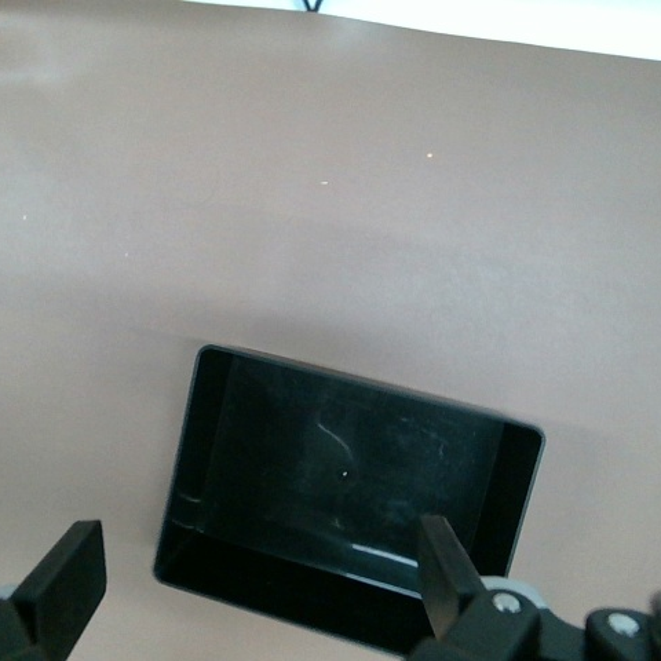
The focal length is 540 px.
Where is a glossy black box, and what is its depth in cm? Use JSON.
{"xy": [310, 471], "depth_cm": 59.4}
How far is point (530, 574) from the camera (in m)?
0.563
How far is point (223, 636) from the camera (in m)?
0.620
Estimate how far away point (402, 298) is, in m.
0.571
